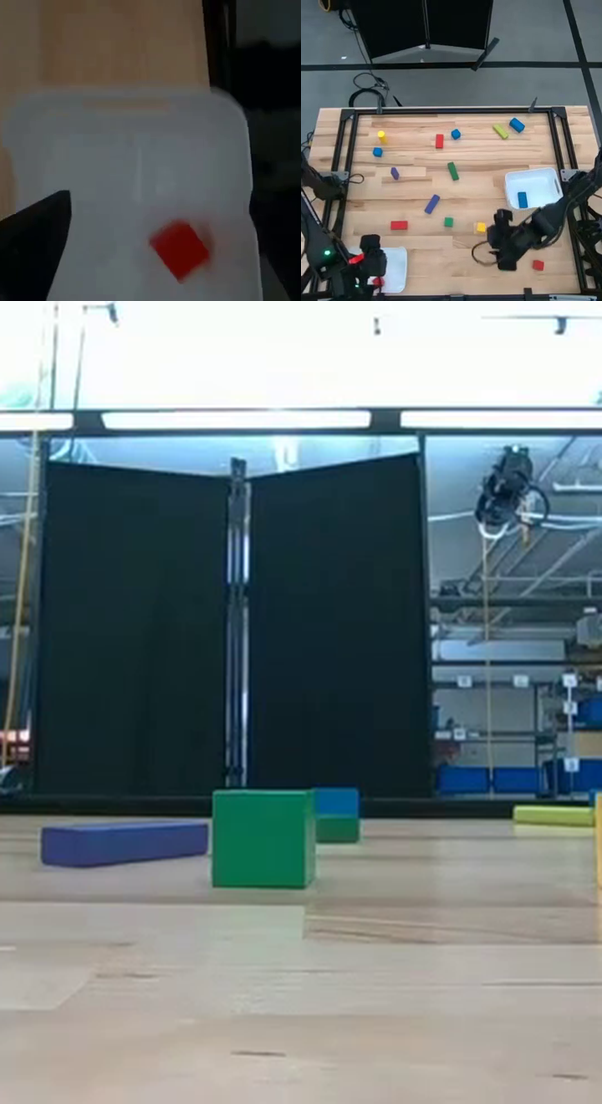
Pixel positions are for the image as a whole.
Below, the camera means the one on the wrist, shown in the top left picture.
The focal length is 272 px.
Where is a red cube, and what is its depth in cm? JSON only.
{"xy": [180, 249], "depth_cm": 22.0}
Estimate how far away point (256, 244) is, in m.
0.231
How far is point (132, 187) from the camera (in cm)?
22.9
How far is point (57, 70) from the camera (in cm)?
23.6
